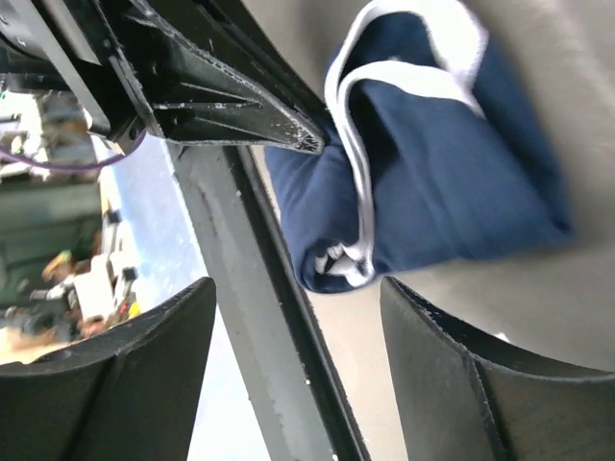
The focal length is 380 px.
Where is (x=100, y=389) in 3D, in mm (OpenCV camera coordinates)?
(-35, 26, 63)

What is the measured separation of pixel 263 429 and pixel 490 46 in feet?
1.131

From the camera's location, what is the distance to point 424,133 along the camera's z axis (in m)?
0.121

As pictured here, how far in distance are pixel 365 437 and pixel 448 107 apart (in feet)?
0.646

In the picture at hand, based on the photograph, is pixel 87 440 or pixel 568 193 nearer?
pixel 87 440

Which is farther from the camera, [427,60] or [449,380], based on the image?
[427,60]

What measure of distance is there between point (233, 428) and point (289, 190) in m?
0.337

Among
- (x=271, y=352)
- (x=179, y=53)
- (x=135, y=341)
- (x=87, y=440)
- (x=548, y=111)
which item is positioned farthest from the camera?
(x=271, y=352)

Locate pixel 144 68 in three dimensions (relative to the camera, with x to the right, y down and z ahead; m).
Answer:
(-0.066, -0.067, 0.152)

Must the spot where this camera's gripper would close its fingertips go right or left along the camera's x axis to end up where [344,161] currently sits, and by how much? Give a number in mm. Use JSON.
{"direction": "right", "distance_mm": 20}

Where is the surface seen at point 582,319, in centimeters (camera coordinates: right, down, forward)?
(8.5, 2.6, 11.5)

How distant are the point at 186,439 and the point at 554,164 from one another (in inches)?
5.36

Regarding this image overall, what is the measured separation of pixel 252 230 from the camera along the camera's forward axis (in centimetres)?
28.9

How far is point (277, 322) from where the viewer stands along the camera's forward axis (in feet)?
0.932

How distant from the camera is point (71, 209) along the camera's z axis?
169.46 inches

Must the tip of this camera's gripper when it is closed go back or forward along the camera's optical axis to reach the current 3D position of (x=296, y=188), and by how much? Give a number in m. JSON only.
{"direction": "forward", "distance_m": 0.042}

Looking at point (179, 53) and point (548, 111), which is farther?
point (179, 53)

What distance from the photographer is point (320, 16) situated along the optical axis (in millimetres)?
181

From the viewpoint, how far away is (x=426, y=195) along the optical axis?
0.415 ft

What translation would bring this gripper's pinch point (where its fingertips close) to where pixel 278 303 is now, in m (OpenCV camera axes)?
(-0.018, 0.032, 0.130)

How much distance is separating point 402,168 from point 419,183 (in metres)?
0.020

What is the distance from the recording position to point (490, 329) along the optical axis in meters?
0.142

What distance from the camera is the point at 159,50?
0.154m

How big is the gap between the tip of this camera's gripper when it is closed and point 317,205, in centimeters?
4.2

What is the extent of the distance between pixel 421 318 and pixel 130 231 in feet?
2.225

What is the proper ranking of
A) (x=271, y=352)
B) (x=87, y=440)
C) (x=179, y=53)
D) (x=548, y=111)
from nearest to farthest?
(x=87, y=440) → (x=548, y=111) → (x=179, y=53) → (x=271, y=352)

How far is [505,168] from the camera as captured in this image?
10.5 cm
